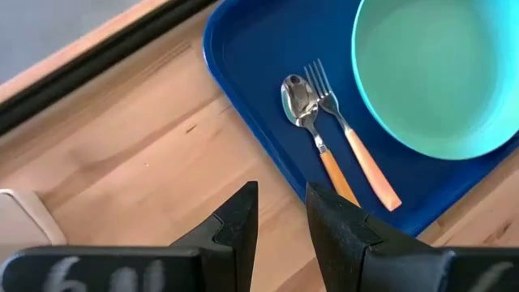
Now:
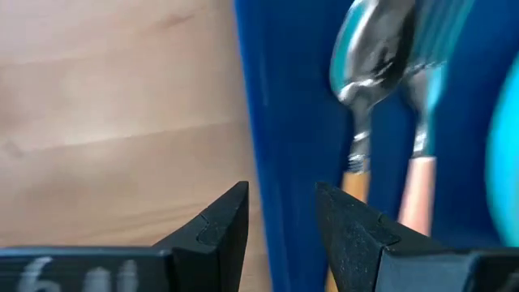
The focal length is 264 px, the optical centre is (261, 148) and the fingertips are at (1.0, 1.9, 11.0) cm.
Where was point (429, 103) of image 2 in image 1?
[336, 108]
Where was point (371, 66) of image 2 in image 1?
[301, 108]
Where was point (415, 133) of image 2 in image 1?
[339, 122]
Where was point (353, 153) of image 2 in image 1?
[318, 144]
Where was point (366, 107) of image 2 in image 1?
[311, 123]
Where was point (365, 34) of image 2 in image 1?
[292, 100]
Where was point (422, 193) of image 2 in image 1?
[359, 146]
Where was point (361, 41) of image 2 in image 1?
[292, 102]
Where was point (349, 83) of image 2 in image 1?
[297, 118]
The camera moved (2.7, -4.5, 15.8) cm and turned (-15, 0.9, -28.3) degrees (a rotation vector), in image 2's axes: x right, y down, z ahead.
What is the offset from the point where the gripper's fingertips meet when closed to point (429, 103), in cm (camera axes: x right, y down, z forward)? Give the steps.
In image 1: (336, 108)
Lens distortion: small
Without the rotation = (336, 108) rotated by (15, -0.9, 28.3) degrees = (364, 79)
Shift in x = 364 - 429 = -65 px
Pixels from centre = 364 - 261 = 103 px
Depth = (focal length * move right - pixels from centre * move ahead) / shift = (264 * 2.7 - 103 * 15.8) / (-65) = (712.8 - 1627.4) / (-65) = -914.6 / (-65) = 14.1 cm
Right of the camera = (x - centre x) * depth / focal length = (429 - 261) * 14.1 / 264 = 9.0 cm
Down from the camera = (y - centre y) * depth / focal length = (103 - 148) * 14.1 / 264 = -2.4 cm
From the fingertips = (right, down, depth) - fingertips = (9.0, -2.4, 14.1) - (1.0, 1.9, 11.0) = (8.0, -4.3, 3.1) cm
Would the fingertips close on that exact spot? no
